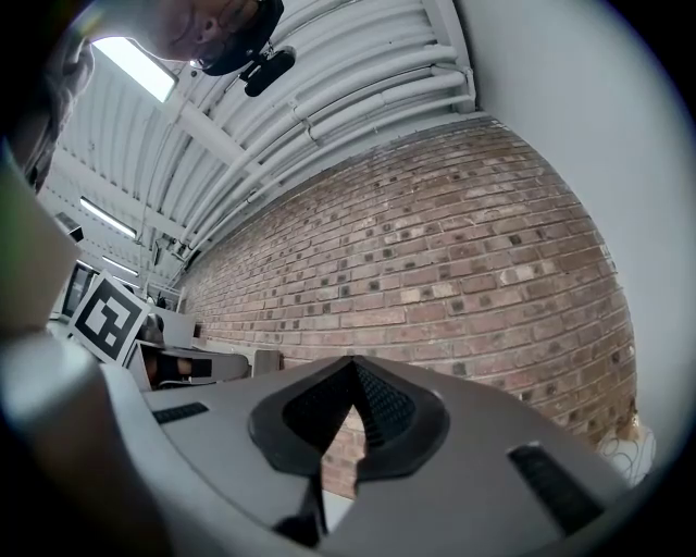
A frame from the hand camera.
- nearer of the surface at (381, 374) and the surface at (260, 353): the surface at (381, 374)
- estimated depth of the surface at (246, 287): 994 mm
- lens-to-surface at (201, 329) distance: 1202 mm
- the surface at (306, 220) z-depth: 937 mm
- straight-line distance the surface at (294, 162) to the surface at (246, 287): 983 mm
